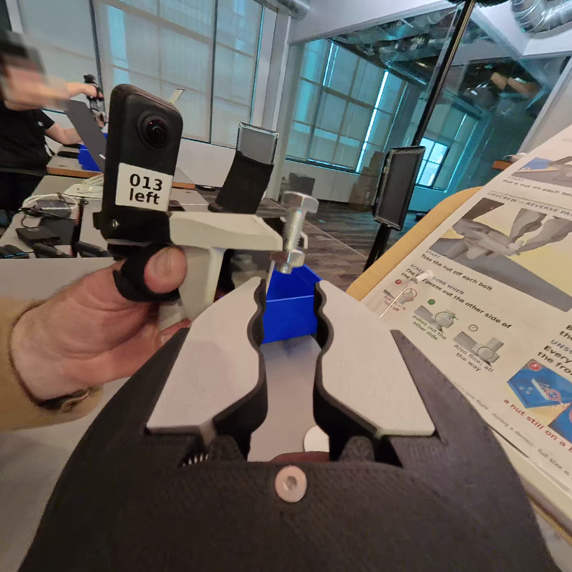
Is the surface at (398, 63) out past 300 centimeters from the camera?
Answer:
yes
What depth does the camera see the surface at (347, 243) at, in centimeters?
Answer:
396.0 centimeters
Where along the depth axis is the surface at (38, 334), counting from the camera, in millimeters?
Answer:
173 millimeters
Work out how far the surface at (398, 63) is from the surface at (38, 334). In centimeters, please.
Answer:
676.5 centimeters
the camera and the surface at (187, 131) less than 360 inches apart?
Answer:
yes
